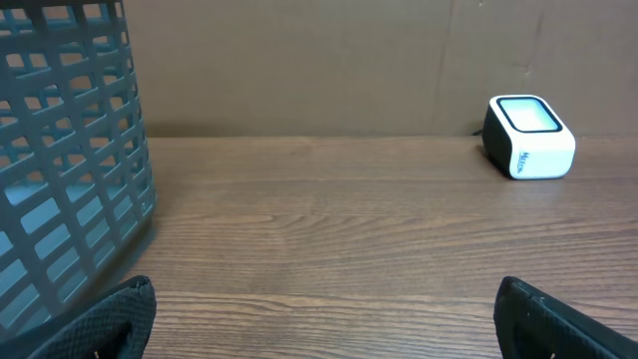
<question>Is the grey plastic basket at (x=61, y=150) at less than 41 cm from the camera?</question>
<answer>yes</answer>
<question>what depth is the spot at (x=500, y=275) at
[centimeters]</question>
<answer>around 31.1 cm</answer>
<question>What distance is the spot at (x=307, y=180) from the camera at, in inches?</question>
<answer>around 18.8 in</answer>
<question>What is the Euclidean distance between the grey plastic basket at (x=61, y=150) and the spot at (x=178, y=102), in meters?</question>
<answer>around 0.417 m</answer>
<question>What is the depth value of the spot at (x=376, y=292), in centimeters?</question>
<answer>around 29.9 cm</answer>
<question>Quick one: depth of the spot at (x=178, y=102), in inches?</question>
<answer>around 24.2 in</answer>
